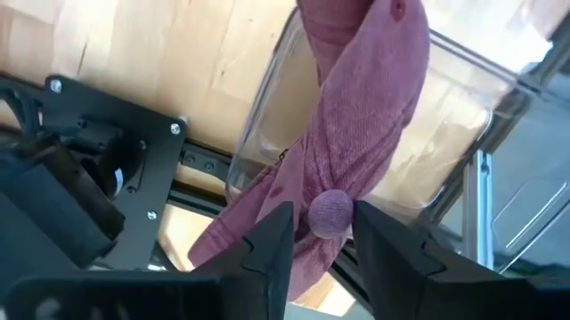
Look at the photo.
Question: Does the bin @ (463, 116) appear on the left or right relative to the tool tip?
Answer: Right, no doubt.

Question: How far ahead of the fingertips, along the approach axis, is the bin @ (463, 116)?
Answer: 21.4cm ahead.

